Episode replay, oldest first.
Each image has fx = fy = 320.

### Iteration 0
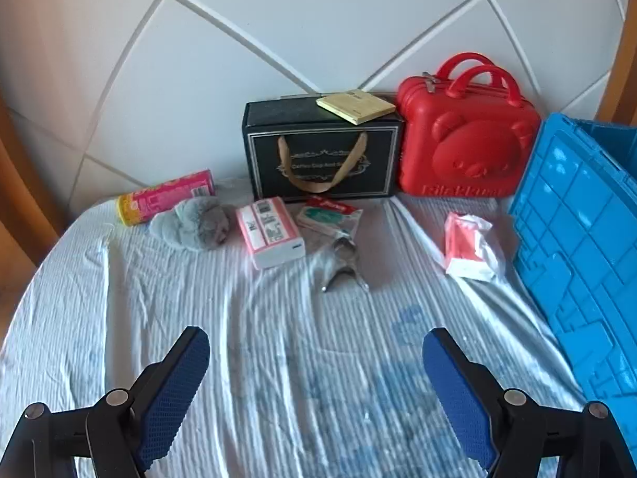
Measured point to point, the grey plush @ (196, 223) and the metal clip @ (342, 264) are 258mm apart.

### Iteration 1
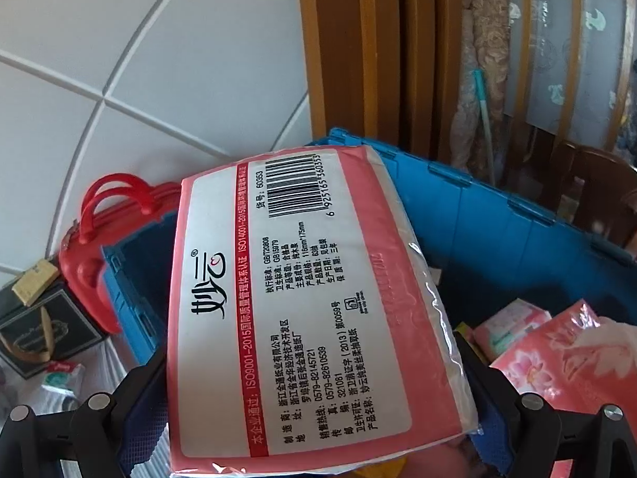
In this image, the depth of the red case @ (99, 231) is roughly 477mm.
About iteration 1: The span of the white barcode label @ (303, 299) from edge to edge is 35mm.
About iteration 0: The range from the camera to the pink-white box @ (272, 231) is 527mm.
